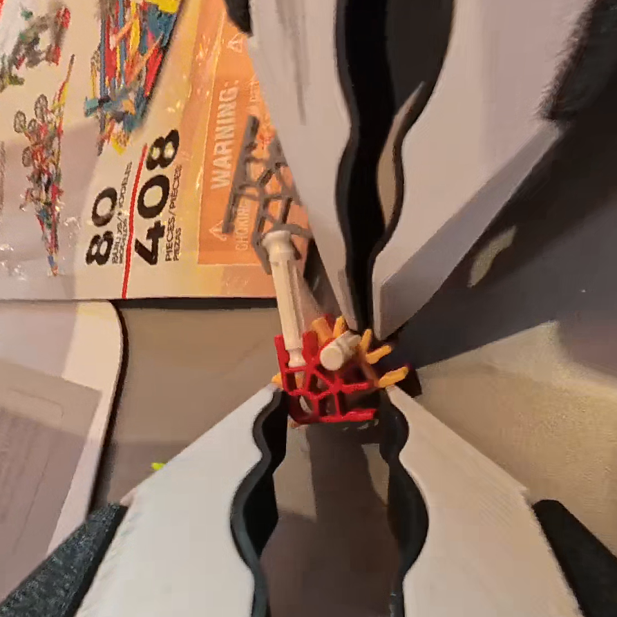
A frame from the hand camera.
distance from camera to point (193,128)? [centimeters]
21.4 centimeters

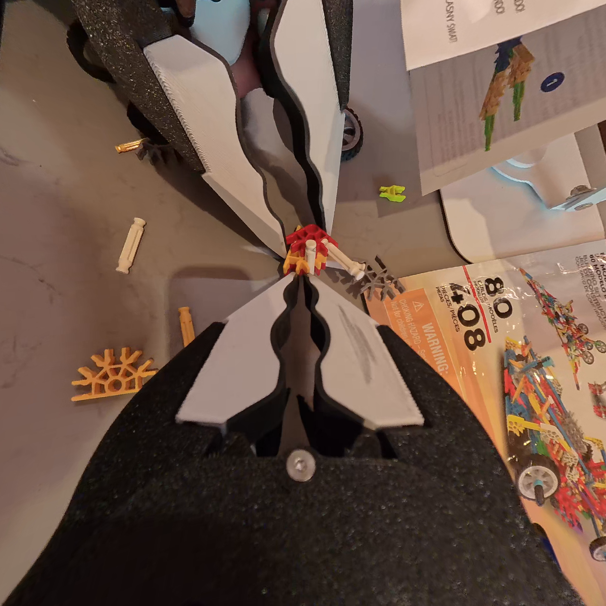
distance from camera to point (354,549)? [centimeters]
4.1 centimeters

